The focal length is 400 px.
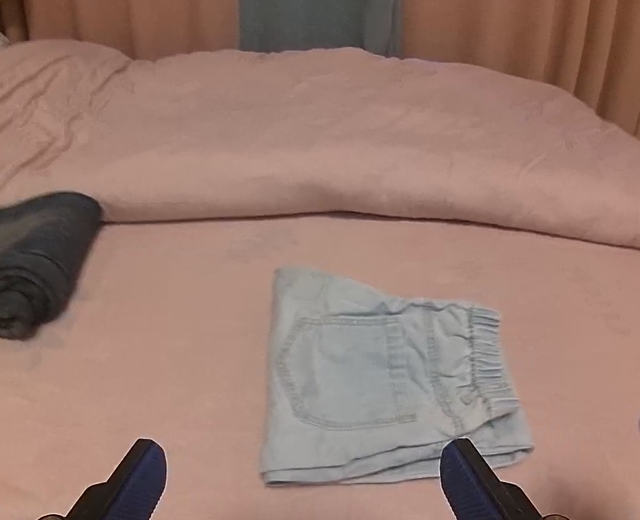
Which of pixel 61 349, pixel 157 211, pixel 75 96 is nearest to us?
pixel 61 349

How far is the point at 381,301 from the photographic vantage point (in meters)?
0.37

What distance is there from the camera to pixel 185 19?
1099 millimetres

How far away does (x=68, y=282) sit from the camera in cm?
38.8

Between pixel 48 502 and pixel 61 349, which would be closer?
pixel 48 502

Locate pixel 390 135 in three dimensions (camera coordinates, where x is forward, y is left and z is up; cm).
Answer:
(57.1, -10.3, 18.5)

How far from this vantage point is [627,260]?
0.49 metres

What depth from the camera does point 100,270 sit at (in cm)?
44.6

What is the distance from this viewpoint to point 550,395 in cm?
30.7

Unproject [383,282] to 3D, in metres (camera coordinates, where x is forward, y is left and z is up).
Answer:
(0.431, -0.068, -0.023)

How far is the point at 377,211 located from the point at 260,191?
6.00 inches

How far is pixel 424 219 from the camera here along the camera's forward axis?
53.4 cm

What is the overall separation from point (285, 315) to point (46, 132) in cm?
61.4

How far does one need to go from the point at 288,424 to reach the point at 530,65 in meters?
1.37

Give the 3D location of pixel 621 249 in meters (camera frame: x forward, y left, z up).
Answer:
(0.512, -0.472, 0.041)

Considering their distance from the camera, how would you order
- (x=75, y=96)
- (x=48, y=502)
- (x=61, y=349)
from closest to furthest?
(x=48, y=502), (x=61, y=349), (x=75, y=96)

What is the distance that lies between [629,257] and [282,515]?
1.975 feet

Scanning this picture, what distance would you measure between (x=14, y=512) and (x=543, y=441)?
440mm

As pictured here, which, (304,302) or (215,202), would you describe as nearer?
(304,302)

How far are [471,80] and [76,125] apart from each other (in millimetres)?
883

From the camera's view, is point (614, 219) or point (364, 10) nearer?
point (614, 219)

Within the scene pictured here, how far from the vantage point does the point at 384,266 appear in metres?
0.45

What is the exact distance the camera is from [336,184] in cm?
51.4
